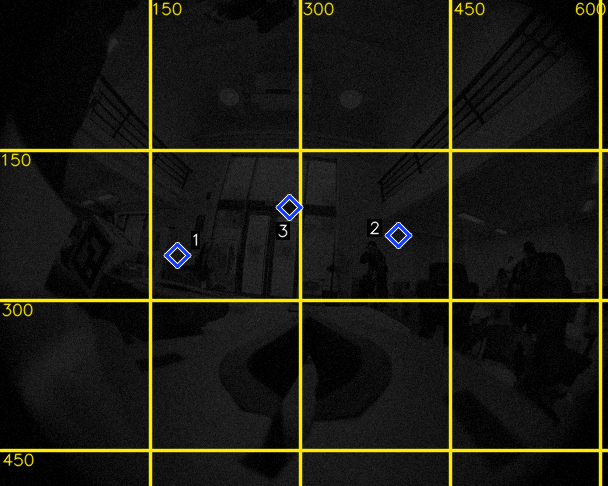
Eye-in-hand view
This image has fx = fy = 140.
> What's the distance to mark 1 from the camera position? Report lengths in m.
I'd estimate 3.39 m.
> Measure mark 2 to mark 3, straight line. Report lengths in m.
About 3.42 m apart.
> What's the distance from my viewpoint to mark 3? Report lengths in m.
Somewhere near 4.06 m.
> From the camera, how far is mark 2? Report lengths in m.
Around 4.00 m.
